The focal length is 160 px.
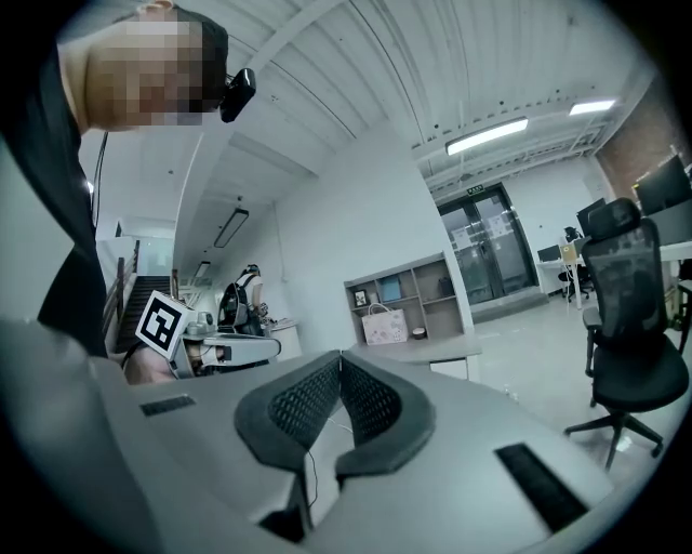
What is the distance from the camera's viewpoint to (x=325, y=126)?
1.371m

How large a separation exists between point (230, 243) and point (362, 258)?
3.122 m

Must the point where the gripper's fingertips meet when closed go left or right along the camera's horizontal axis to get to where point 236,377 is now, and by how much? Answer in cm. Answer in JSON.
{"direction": "left", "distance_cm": 4.7}

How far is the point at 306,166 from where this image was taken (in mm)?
1718

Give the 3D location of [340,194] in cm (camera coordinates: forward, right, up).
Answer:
(168.2, -6.4, 85.5)

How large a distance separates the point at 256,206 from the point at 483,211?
451.9 cm

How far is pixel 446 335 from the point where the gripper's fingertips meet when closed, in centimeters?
124.4

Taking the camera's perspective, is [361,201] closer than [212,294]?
Yes

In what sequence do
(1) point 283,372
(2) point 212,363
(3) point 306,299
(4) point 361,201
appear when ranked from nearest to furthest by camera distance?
(1) point 283,372
(2) point 212,363
(4) point 361,201
(3) point 306,299

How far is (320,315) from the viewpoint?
1.808 m

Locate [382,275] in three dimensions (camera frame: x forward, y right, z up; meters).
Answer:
(1.331, 0.300, -0.023)

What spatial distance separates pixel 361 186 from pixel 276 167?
3.700ft

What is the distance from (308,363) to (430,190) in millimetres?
3832

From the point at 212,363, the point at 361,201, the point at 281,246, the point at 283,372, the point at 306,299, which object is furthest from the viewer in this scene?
the point at 281,246

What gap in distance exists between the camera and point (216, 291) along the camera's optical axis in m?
3.979

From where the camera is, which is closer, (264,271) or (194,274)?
(264,271)

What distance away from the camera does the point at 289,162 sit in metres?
1.738

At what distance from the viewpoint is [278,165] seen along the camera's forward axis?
171.8 centimetres

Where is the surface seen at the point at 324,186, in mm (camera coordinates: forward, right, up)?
(1807, -250, 1023)

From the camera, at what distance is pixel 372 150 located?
4.822 ft

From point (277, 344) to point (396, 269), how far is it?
1197 millimetres

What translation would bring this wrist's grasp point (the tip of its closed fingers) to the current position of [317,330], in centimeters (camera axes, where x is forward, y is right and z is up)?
(172.2, -32.5, -62.2)

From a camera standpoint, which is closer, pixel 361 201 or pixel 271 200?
pixel 361 201

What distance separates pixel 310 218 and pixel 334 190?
17.19 inches

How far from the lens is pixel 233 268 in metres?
3.254

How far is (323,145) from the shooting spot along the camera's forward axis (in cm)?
163.2

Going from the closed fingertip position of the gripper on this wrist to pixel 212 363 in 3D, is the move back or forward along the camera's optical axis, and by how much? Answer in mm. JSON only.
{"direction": "forward", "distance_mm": 57}
